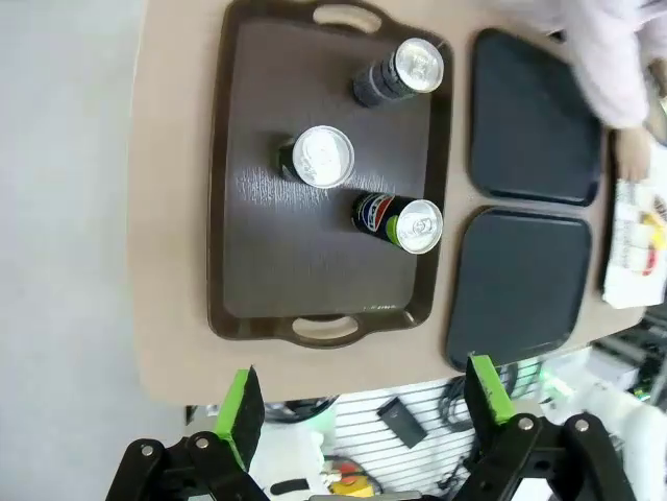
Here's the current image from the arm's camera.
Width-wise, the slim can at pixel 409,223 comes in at 46 millimetres.
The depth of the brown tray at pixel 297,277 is 447 millimetres.
